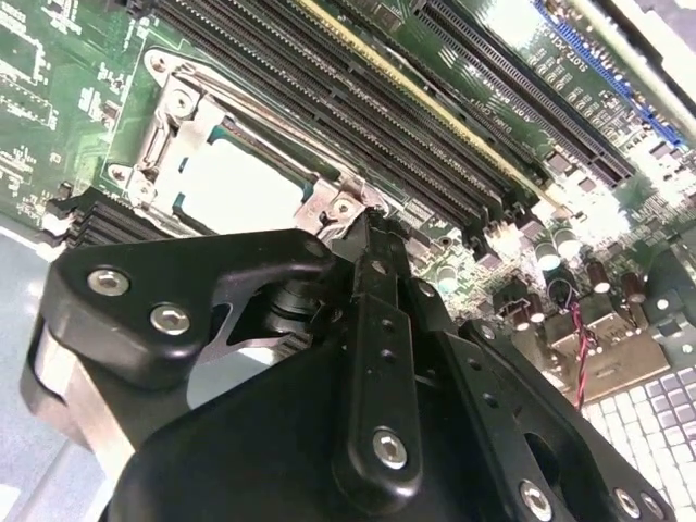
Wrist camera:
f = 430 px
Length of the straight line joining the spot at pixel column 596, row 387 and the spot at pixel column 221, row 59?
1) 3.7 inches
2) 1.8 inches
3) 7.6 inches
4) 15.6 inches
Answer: 3
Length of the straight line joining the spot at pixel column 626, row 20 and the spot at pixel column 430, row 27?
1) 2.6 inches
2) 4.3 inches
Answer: 1
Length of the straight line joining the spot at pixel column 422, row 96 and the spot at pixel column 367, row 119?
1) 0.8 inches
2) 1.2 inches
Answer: 1
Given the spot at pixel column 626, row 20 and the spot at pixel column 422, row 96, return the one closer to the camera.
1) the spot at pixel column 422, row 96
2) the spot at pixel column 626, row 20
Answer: 2
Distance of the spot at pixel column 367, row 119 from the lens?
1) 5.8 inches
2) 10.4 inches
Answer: 1
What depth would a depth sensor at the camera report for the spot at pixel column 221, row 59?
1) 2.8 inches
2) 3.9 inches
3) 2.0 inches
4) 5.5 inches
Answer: 4
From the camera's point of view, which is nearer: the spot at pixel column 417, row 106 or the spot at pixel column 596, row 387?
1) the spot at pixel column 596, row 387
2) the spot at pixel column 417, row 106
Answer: 2
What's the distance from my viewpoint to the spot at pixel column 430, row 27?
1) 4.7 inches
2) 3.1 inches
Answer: 1
